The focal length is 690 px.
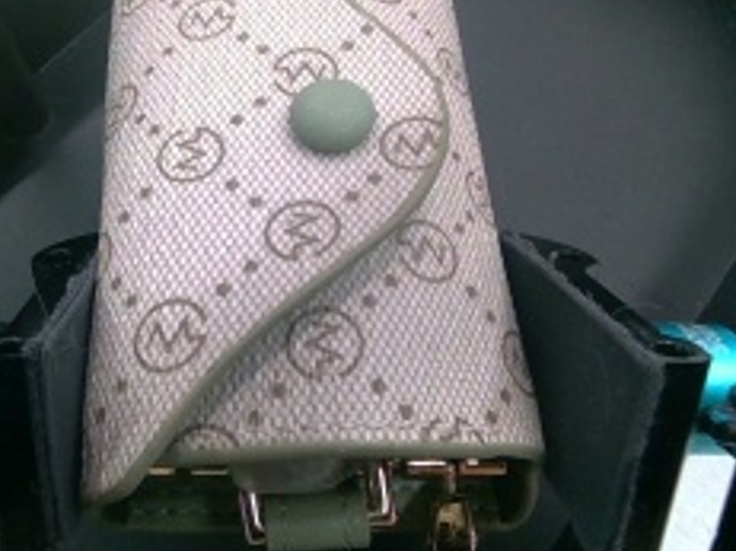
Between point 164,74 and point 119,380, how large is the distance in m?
0.037

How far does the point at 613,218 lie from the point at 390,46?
8.3cm

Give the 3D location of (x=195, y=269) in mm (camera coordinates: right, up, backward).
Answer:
(-17, 1, -68)

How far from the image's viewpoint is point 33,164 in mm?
143

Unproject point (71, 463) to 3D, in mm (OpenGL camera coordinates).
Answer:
(-29, -19, -65)

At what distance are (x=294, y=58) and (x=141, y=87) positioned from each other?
0.018 metres

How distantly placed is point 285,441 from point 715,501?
8.6 centimetres

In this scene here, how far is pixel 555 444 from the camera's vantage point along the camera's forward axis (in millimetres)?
80

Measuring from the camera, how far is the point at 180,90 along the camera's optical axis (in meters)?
0.078

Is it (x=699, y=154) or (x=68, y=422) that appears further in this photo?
(x=699, y=154)

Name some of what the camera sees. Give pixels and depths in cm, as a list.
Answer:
- black oval tray (670, 87): 16.5 cm
- beige monogram key pouch (294, 214): 7.2 cm

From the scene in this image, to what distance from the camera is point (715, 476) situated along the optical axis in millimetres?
122

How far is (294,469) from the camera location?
2.67 inches

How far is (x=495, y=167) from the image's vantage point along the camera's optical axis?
153 millimetres

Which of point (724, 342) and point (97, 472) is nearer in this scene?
point (97, 472)

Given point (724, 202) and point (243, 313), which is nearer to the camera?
point (243, 313)

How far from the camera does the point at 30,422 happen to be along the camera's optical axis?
0.193ft

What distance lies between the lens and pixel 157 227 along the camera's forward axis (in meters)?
0.070
